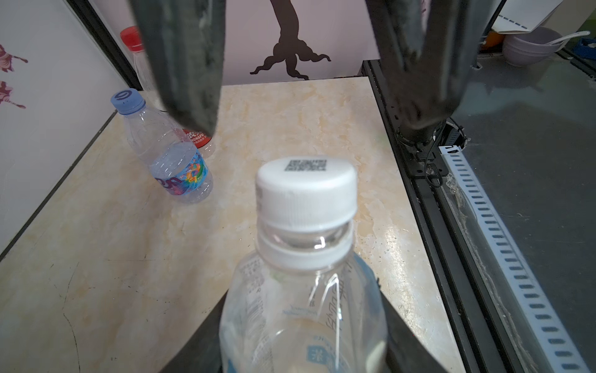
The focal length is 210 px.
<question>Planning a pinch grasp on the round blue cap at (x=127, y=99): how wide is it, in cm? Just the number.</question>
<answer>3.2</answer>
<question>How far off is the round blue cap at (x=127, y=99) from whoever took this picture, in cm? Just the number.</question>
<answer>25.2</answer>
